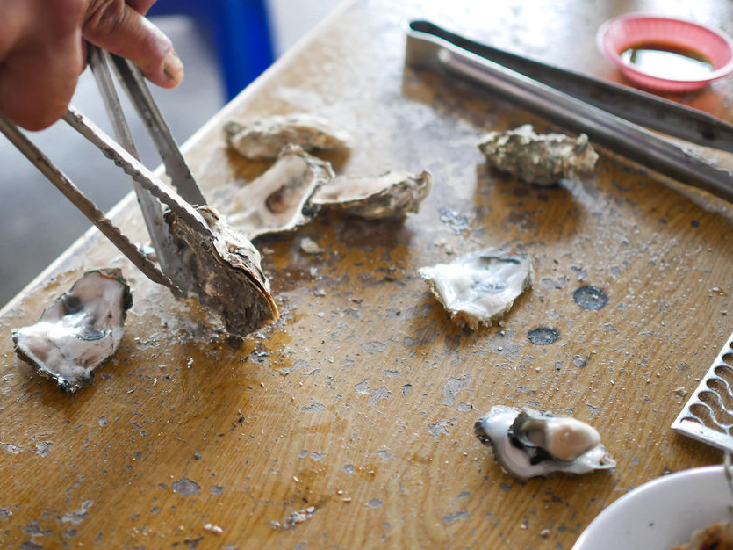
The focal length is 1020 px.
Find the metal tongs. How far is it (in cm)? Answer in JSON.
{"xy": [126, 164], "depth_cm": 42.2}
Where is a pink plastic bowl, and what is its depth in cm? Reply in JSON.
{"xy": [667, 37], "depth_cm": 63.4}
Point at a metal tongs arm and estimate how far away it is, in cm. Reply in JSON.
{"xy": [73, 194], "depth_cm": 42.3}
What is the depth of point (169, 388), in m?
0.441
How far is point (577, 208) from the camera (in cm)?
51.9
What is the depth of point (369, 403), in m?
0.433
